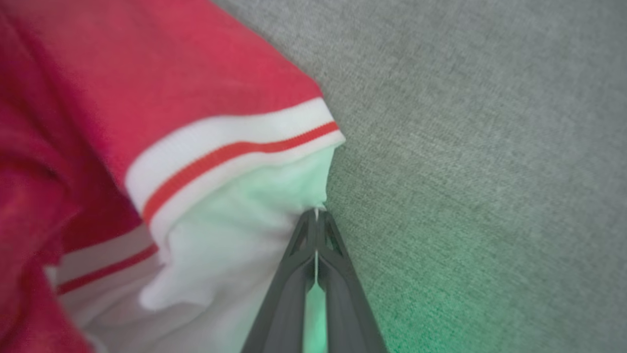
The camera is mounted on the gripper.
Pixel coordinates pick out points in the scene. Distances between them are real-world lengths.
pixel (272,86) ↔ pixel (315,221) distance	4.9 cm.
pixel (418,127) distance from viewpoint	8.6 cm.
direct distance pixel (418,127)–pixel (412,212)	3.0 cm.
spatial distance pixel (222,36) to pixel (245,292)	9.0 cm.
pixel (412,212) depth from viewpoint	8.4 cm.
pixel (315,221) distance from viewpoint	8.4 cm.
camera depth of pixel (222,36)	8.5 cm.
